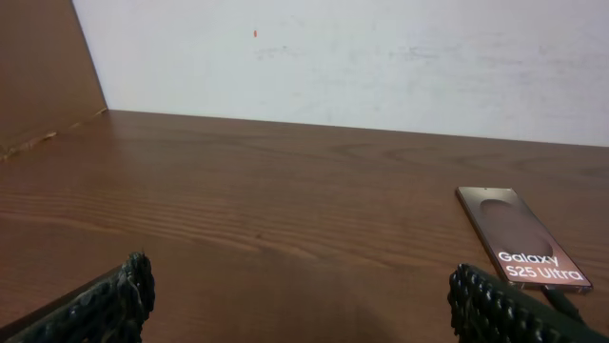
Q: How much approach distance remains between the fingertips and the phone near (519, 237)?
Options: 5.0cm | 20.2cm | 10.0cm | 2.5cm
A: 20.2cm
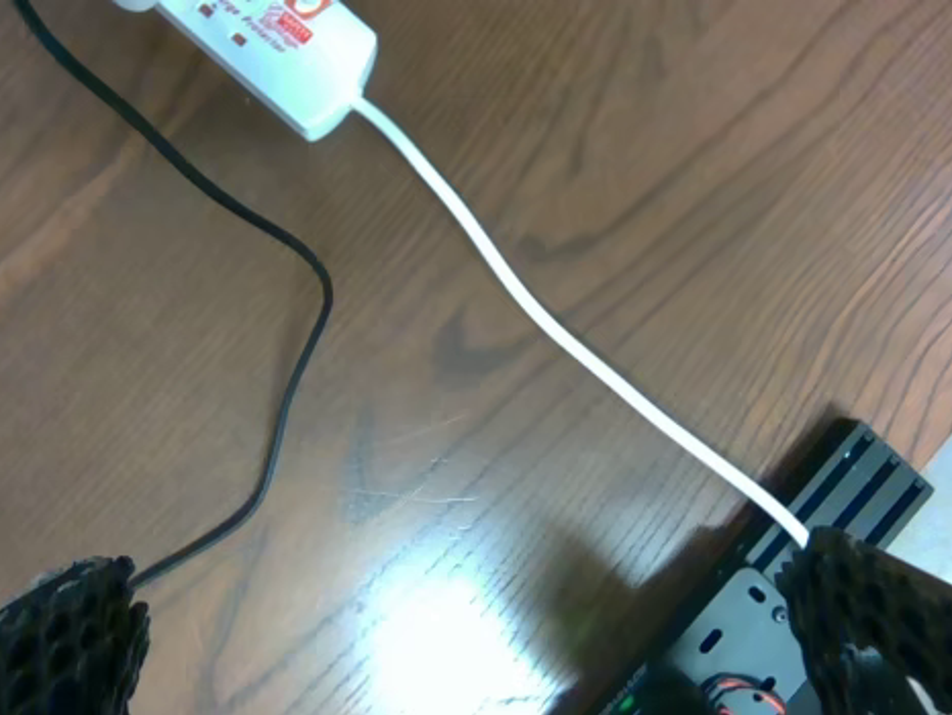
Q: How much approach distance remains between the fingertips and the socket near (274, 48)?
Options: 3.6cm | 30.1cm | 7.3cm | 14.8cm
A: 30.1cm
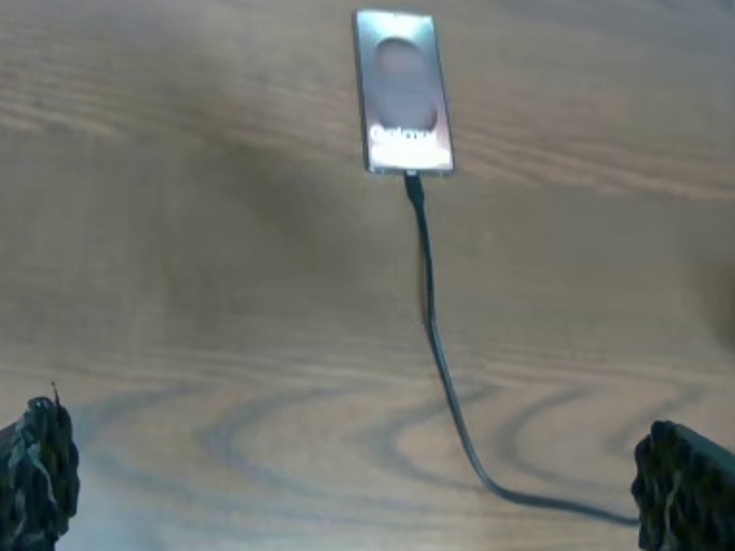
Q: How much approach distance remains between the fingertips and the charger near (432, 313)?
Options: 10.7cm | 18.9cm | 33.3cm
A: 33.3cm
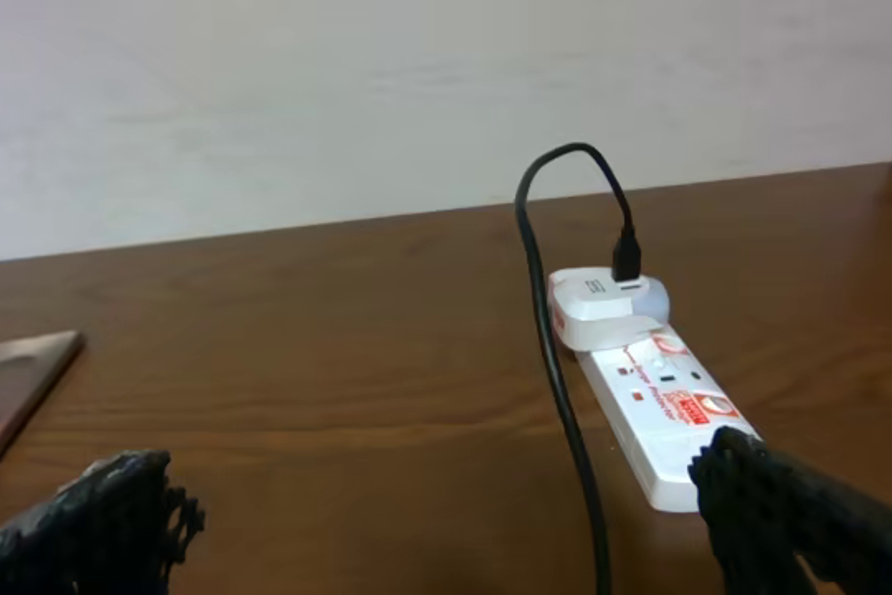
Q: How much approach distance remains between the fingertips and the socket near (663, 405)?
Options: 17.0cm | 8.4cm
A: 17.0cm
